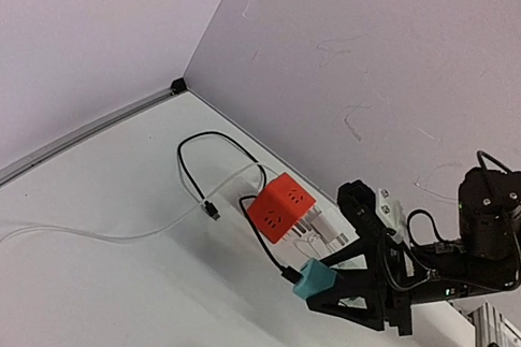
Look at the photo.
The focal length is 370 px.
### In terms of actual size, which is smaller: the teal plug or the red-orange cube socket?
the teal plug

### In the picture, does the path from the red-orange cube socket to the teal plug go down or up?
down

